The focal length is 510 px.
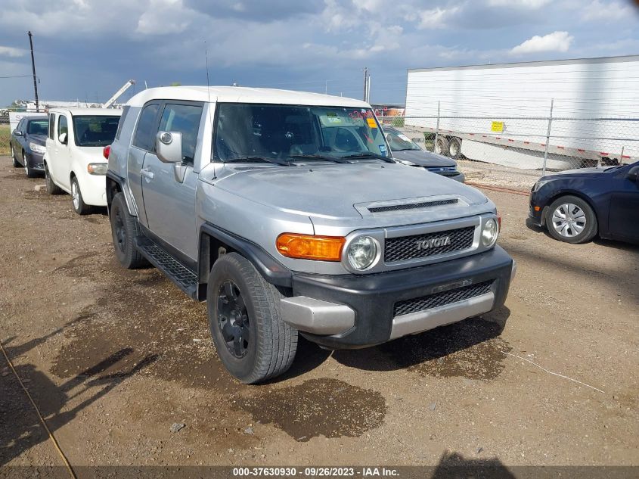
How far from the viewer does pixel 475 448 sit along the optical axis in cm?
292

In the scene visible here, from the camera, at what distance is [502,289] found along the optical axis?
11.5 ft

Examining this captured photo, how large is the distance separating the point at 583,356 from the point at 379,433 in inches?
78.4

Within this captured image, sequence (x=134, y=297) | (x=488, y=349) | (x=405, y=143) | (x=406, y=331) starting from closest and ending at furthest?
1. (x=406, y=331)
2. (x=488, y=349)
3. (x=134, y=297)
4. (x=405, y=143)

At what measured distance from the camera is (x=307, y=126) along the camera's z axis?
169 inches

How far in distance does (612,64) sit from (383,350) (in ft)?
50.3

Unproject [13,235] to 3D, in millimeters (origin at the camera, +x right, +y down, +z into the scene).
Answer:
(-4470, -55, 7488)

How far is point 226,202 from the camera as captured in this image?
339 centimetres

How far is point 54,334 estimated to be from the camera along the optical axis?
4262mm

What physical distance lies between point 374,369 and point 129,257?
315 cm

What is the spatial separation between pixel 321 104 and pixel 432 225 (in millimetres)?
1797

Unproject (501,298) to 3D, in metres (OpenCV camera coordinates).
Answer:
(1.25, 0.40, 3.50)

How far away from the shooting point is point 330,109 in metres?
4.48

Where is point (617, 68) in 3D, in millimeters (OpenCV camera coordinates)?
(8892, -5100, 15273)

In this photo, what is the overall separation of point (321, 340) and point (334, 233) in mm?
649

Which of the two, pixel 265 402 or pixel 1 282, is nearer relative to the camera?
pixel 265 402

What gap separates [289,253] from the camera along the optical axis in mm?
2947

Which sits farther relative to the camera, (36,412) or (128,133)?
(128,133)

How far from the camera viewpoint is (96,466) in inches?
108

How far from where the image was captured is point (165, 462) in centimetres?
277

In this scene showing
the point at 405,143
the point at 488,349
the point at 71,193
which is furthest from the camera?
the point at 405,143

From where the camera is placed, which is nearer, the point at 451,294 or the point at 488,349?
the point at 451,294

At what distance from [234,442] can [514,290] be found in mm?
3635
